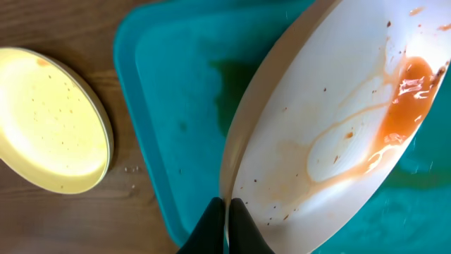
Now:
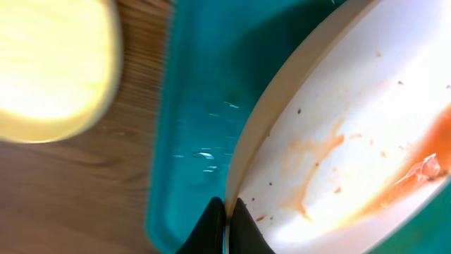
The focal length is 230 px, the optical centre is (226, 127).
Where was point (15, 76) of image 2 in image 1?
[63, 154]
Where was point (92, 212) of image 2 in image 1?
[138, 232]
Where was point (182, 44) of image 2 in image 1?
[137, 101]
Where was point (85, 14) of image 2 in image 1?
[81, 105]
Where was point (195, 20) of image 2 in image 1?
[138, 84]
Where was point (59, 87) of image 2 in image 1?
[85, 152]
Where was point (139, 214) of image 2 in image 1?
[167, 225]
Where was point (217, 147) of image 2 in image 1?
[190, 161]
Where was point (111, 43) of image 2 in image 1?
[100, 116]
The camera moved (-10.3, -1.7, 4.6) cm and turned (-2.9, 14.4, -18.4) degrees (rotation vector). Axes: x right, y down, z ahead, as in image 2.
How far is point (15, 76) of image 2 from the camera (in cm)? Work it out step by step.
Match in image 1: (63, 154)
Lens distortion: small
With the camera's turn undone = (63, 154) rotated by (2.9, -14.4, 18.4) degrees = (-43, 70)
Disparity in x = -43 − 15 = -58 px
Pixels from centre = -43 − 226 = -269 px
Depth = (focal length × move right − pixels from centre × move ahead) / disparity = (230 × (-10.3) − (-269) × 4.6) / (-58) = (-2369 − (-1237.4)) / (-58) = -1131.6 / (-58) = 19.5 cm
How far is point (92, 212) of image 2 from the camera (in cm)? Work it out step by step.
Match in image 1: (138, 232)
Lens distortion: small
With the camera's turn undone = (138, 232) rotated by (2.9, -14.4, 18.4) degrees = (33, 187)
Disparity in x = 33 − 92 = -59 px
Pixels from centre = 33 − 226 = -193 px
Depth = (focal length × move right − pixels from centre × move ahead) / disparity = (230 × (-10.3) − (-193) × 4.6) / (-59) = (-2369 − (-887.8)) / (-59) = -1481.2 / (-59) = 25.1 cm
